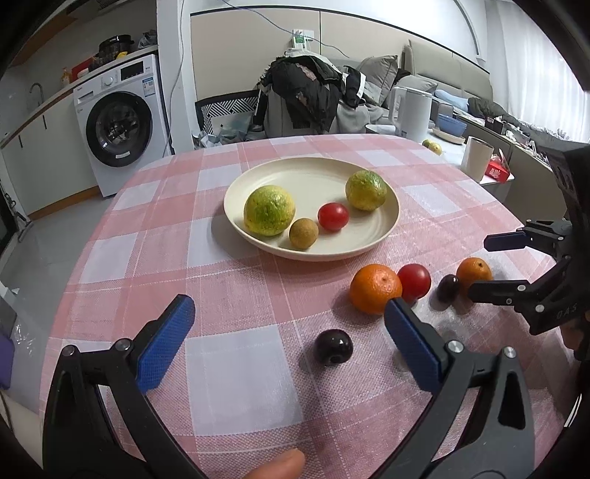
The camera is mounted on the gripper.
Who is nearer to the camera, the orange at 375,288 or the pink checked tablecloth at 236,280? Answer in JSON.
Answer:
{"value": "orange"}
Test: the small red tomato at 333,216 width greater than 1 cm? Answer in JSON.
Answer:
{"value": true}
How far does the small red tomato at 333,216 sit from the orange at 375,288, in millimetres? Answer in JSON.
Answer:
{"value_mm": 90}
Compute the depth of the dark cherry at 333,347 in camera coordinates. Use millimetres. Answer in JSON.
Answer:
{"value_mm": 124}
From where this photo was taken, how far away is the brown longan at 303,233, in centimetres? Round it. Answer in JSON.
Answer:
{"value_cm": 20}
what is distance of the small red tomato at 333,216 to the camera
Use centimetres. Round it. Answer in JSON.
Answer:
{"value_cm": 22}
